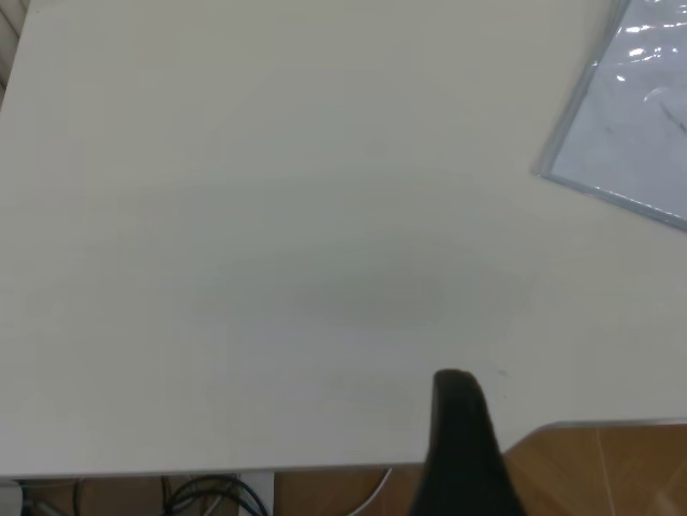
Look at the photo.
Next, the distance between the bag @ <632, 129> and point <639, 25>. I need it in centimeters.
Just about 11.2 centimeters.
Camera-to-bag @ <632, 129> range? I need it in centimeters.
About 55.6 centimeters from the camera.
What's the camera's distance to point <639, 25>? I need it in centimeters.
Approximately 59.6 centimeters.
